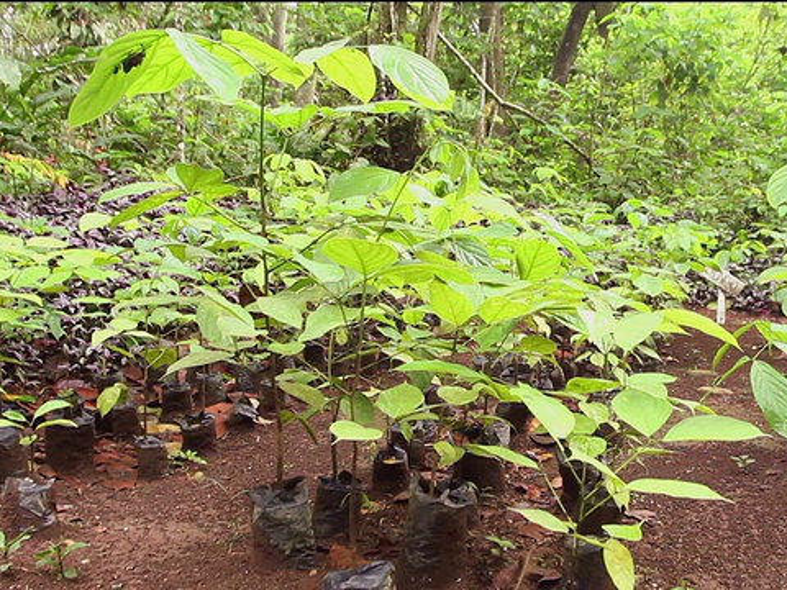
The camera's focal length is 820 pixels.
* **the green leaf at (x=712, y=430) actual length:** 0.17 m
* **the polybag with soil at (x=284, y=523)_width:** 0.13 m
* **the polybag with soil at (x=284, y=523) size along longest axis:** 0.18 m
